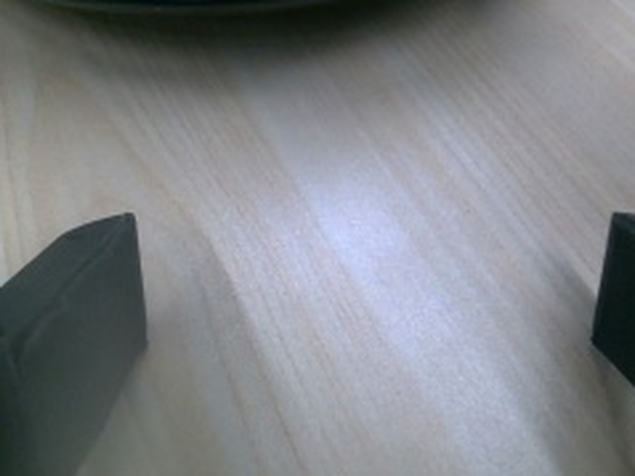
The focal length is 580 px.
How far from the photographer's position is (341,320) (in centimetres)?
10.3

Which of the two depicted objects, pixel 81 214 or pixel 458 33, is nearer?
pixel 81 214

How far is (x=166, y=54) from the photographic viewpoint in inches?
5.22

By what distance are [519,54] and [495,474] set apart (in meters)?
0.09

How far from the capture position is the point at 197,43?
0.439 feet

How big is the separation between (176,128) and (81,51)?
0.112ft

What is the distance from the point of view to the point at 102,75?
13.0cm

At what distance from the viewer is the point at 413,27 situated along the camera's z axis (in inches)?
5.32

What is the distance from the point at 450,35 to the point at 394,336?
74 mm

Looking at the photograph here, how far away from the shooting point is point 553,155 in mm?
118

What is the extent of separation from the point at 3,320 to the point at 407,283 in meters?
0.07

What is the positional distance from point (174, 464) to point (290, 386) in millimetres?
22

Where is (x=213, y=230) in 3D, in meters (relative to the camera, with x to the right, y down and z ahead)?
(-0.020, -0.002, 0.112)

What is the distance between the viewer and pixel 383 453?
3.66 inches

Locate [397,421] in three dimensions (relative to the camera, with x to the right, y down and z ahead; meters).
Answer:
(0.013, 0.030, 0.095)

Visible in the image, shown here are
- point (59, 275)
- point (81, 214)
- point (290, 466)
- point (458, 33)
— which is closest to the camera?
point (59, 275)

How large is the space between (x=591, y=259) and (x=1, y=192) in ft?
0.38

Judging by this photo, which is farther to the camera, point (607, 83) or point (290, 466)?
point (607, 83)

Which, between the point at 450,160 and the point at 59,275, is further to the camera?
the point at 450,160

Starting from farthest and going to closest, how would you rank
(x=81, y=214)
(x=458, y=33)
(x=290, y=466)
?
(x=458, y=33) → (x=81, y=214) → (x=290, y=466)

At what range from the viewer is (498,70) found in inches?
5.06

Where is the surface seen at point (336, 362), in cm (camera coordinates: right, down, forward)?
(0.3, 2.1, 10.0)

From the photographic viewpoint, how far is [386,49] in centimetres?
13.2
